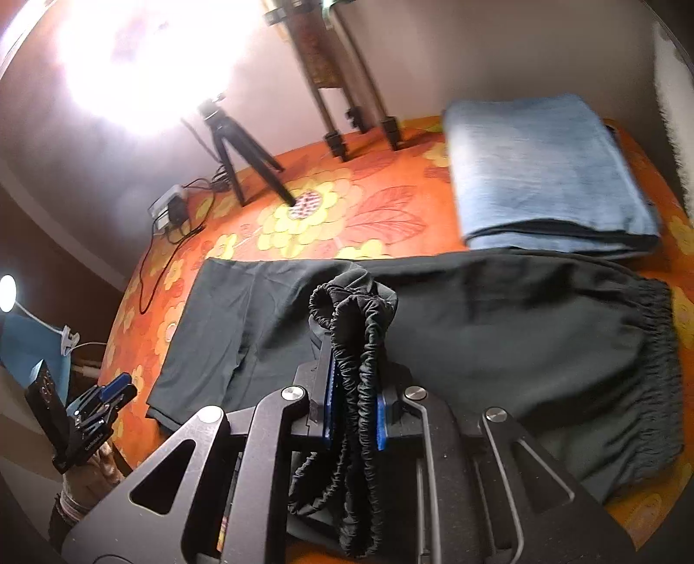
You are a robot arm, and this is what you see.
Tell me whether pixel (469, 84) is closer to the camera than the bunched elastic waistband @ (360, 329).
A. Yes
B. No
B

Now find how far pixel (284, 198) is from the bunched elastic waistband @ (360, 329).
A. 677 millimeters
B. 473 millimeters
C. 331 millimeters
C

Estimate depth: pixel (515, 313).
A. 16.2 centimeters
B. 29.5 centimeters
A

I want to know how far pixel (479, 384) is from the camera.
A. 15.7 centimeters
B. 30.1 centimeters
A

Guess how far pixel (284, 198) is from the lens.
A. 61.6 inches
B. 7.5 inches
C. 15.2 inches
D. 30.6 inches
C

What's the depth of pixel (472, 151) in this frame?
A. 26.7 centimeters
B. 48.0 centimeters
A

